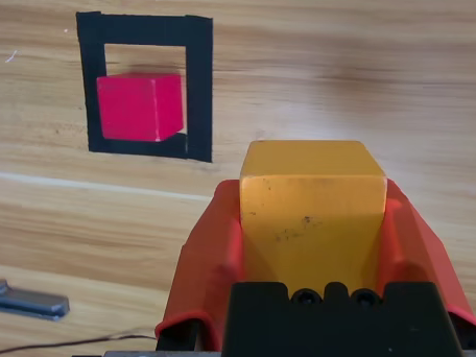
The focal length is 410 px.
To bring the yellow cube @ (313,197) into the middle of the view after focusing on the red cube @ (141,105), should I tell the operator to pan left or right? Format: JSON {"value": "right"}
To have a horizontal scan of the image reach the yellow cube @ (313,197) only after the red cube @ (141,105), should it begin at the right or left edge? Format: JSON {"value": "left"}
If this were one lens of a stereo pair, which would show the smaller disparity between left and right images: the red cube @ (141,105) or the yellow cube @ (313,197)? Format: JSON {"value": "the red cube"}
